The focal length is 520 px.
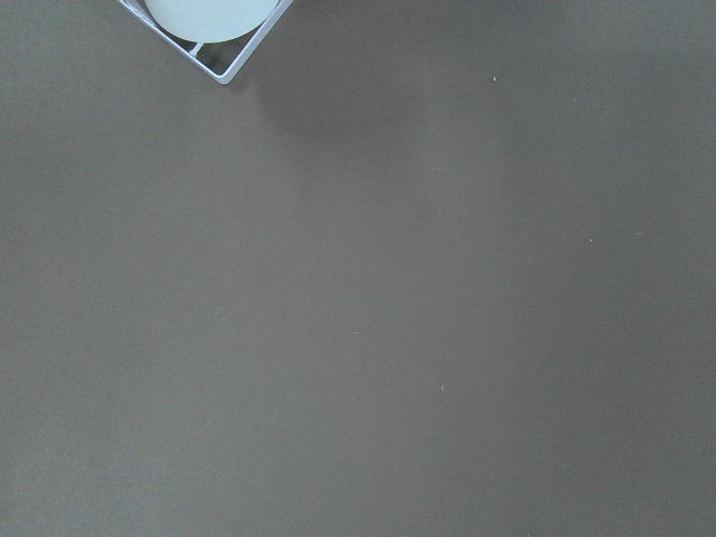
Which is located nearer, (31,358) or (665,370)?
(31,358)

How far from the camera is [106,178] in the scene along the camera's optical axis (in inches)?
13.94

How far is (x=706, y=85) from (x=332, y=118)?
0.888 ft

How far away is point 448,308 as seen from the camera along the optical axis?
0.371 m

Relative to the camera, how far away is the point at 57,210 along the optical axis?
35.4 centimetres

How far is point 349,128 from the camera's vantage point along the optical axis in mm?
361

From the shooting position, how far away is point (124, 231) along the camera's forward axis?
1.170 feet

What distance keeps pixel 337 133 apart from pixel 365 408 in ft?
0.640

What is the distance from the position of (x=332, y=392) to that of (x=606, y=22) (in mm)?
326

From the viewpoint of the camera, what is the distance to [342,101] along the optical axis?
36.0cm

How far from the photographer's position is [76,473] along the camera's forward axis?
36.3cm

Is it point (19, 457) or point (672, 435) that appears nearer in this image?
point (19, 457)

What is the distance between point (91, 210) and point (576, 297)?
34.6cm

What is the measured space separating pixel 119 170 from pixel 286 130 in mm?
117

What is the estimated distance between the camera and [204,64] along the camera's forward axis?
35.1 cm

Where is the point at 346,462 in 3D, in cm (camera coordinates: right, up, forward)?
(-0.9, -13.7, 37.3)

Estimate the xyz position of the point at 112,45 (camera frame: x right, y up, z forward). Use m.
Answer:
(-0.166, 0.153, 0.350)

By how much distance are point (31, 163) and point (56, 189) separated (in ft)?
0.077

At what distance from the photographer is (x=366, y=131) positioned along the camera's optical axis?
36.2 cm

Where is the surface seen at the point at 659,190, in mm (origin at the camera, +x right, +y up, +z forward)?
(217, 58, 375)
